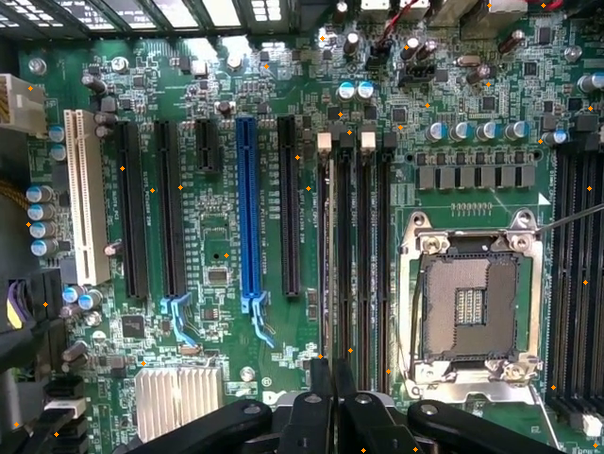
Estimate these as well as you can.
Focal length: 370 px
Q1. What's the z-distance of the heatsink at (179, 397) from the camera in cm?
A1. Roughly 19.7 centimeters from the viewpoint.

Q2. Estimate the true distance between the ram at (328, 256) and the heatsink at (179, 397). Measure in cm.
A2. About 10.9 centimeters, straight-line.

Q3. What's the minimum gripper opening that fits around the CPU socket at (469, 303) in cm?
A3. About 7.8 centimeters.

